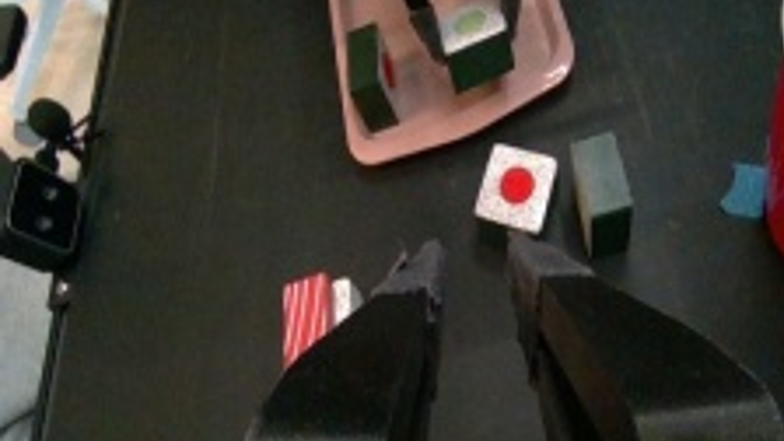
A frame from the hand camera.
Query: Looking at the dark green block seen at (600, 173), how wide is it? Use a full sentence.
Result: The real width of the dark green block seen at (600, 173) is roughly 24 mm.
